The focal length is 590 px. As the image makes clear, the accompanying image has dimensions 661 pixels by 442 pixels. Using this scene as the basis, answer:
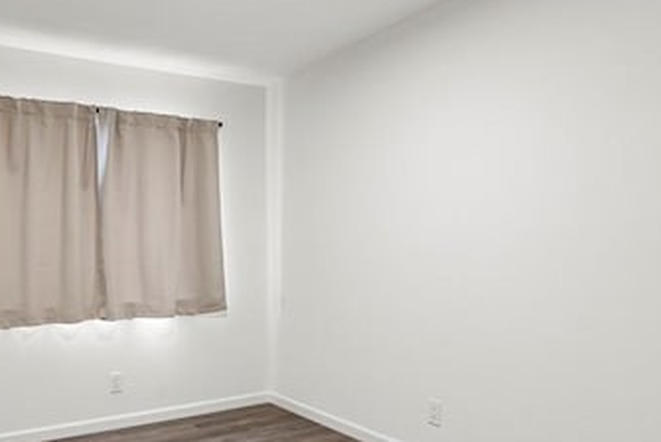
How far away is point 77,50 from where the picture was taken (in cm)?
373

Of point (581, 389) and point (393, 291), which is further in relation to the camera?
point (393, 291)

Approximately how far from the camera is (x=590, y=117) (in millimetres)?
2683

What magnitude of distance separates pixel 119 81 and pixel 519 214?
277 cm

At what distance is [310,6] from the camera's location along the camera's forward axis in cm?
331

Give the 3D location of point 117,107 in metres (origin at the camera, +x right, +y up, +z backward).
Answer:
(-1.49, 0.79, -3.98)

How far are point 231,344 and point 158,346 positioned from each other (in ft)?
1.99

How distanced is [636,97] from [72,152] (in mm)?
3132

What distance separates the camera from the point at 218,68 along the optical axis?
428 centimetres

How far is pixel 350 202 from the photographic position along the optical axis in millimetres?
3967

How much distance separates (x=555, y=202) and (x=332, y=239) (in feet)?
5.45

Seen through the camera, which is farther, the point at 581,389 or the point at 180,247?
the point at 180,247

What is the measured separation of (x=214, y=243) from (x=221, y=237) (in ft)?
0.39

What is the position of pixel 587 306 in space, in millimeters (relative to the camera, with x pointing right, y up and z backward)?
(1088, -377, -2661)

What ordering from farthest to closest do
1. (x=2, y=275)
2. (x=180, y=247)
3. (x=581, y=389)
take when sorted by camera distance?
(x=180, y=247) → (x=2, y=275) → (x=581, y=389)

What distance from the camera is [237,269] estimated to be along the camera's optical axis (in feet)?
14.9

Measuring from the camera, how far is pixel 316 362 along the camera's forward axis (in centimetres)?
420

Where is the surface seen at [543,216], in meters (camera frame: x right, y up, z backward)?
(0.96, 0.02, -2.84)

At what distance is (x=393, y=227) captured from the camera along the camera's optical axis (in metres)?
3.63

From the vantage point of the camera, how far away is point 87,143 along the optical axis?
379 cm

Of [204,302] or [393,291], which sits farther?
[204,302]

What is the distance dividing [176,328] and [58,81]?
1.89 meters

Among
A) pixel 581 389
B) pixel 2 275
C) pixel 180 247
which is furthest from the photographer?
pixel 180 247
